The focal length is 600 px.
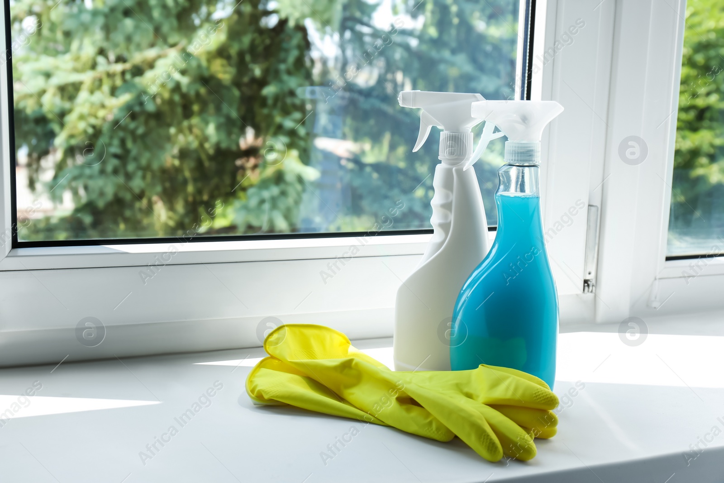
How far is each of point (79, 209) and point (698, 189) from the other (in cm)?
89

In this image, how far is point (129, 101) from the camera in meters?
0.72

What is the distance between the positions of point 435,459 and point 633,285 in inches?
21.2

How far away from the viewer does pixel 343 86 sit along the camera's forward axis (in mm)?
778

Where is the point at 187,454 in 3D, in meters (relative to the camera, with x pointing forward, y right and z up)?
(0.50, -0.15, -0.18)

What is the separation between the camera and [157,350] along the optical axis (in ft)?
2.39

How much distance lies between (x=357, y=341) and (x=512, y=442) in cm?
33

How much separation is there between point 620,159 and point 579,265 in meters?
0.16

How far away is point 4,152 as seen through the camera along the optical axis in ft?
2.17

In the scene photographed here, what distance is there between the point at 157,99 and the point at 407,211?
353mm

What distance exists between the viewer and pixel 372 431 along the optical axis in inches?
21.7

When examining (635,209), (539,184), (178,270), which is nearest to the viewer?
(539,184)

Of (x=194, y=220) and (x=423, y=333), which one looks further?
(x=194, y=220)

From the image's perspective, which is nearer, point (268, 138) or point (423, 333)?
point (423, 333)

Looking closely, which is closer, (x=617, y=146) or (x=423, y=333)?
(x=423, y=333)

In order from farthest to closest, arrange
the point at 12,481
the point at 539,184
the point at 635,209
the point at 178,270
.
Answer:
1. the point at 635,209
2. the point at 178,270
3. the point at 539,184
4. the point at 12,481

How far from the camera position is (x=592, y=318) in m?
0.89

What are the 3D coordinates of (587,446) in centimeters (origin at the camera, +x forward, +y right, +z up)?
(53, 20, -18)

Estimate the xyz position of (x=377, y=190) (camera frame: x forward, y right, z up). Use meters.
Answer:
(0.82, 0.02, 0.07)

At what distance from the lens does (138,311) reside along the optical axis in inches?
28.2

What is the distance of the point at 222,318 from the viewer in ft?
2.44

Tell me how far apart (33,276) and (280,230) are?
29 centimetres

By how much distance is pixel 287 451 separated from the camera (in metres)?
0.51
